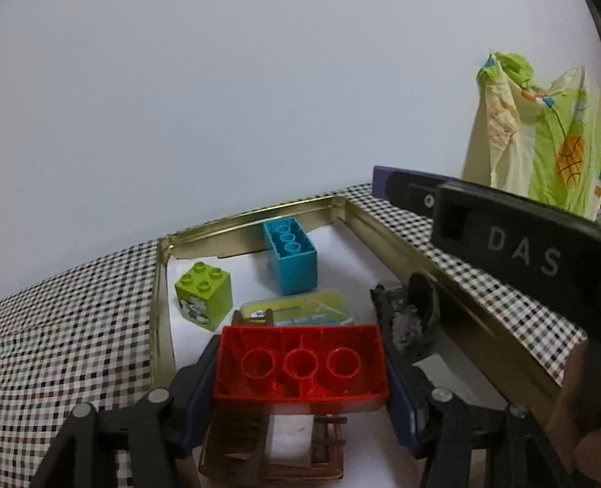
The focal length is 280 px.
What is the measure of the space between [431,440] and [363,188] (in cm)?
43.4

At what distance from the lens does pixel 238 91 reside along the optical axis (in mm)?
310

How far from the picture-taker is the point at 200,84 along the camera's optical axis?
0.28 meters

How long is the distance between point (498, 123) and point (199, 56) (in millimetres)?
608

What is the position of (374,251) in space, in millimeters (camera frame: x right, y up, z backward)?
(81, -7, -297)

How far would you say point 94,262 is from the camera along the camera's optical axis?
32.0 cm

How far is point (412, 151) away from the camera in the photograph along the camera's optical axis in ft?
1.58

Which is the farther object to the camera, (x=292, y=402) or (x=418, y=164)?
(x=418, y=164)

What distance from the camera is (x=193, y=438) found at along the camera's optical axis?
0.205ft

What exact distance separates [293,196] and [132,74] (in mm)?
297

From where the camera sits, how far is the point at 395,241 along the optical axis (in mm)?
257

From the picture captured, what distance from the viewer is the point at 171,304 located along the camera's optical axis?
24.8cm

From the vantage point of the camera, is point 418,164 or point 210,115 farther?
point 418,164

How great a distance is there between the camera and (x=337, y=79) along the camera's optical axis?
357 mm

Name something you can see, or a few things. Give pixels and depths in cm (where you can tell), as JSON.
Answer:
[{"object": "flat clear case", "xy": [304, 311]}, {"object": "blue brick", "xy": [291, 256]}, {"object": "dark rock", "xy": [405, 322]}, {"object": "green brick", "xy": [204, 293]}, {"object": "red brick", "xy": [302, 368], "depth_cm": 9.6}, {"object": "gold metal tray", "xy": [157, 318]}]

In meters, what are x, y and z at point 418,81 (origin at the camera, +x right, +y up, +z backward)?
(0.211, 0.303, -0.408)

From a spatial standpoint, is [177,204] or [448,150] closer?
[177,204]

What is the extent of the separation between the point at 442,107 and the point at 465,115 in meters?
0.08
